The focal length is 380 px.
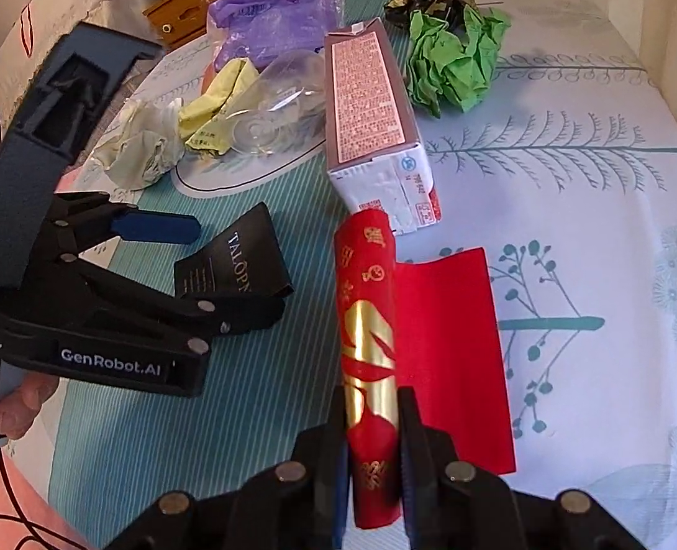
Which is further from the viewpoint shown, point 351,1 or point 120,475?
point 351,1

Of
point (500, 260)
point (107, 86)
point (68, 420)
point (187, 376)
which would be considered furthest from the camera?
point (68, 420)

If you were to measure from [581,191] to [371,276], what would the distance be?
125 millimetres

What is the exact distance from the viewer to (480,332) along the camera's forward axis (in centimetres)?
13.9

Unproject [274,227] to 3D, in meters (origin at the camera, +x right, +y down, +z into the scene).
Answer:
(-0.037, -0.027, 0.215)

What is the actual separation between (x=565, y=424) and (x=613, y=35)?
0.298 m

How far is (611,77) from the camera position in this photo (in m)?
0.180

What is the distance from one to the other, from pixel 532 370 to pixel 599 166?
11.4cm

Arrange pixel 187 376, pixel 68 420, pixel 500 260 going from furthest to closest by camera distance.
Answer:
pixel 68 420, pixel 500 260, pixel 187 376

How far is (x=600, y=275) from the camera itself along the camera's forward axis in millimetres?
132

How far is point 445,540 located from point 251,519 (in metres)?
0.039

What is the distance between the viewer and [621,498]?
0.295 feet

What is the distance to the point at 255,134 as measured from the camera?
0.251 m

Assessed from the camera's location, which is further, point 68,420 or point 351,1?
point 351,1

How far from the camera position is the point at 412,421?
9.3cm

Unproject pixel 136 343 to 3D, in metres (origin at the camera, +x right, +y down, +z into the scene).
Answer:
(-0.066, 0.021, 0.111)

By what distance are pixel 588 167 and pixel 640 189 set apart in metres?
0.030

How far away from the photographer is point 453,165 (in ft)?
0.619

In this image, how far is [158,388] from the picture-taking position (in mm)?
118

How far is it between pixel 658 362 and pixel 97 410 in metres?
0.311

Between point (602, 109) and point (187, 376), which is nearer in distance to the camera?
point (187, 376)

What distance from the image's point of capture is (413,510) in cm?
6.8

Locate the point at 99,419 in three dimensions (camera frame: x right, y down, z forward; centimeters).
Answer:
(-16.1, 9.2, 20.4)
